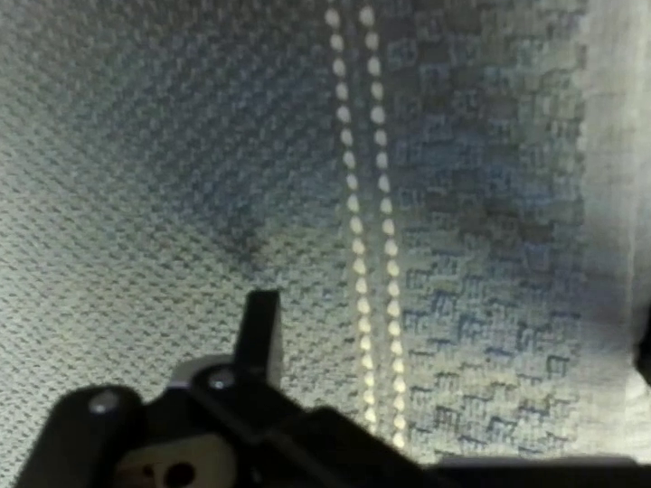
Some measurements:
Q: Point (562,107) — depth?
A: 5.4 inches
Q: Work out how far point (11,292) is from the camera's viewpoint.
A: 8.8 inches
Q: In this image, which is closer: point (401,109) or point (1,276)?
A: point (401,109)
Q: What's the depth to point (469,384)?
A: 6.7 inches
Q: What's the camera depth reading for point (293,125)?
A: 6.5 inches
